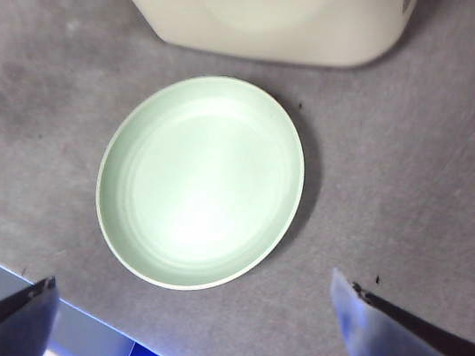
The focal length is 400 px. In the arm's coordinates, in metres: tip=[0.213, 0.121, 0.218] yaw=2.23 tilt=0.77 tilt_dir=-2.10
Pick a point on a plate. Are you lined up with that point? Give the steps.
Plate: at (199, 185)
Going straight down, the gripper lands at: (286, 324)
Error right in the picture: about -0.072 m
Error up in the picture: about 0.127 m
Picture right, in the arm's axes = (cos(yaw), sin(yaw)) = (cos(2.23), sin(2.23)) = (-0.612, 0.790)
Picture up, in the arm's axes = (-sin(yaw), cos(yaw)) = (-0.790, -0.612)
Move = error right * picture right + error up * picture up = -0.072 * (-0.612, 0.790) + 0.127 * (-0.790, -0.612) = (-0.056, -0.135) m
New position = tip + move = (0.213, 0.121) + (-0.056, -0.135) = (0.157, -0.014) m
Distance to move = sqrt((-0.056)^2 + (-0.135)^2) = 0.146 m
Lined up (within 0.02 m)? 0.146 >= 0.02, so no
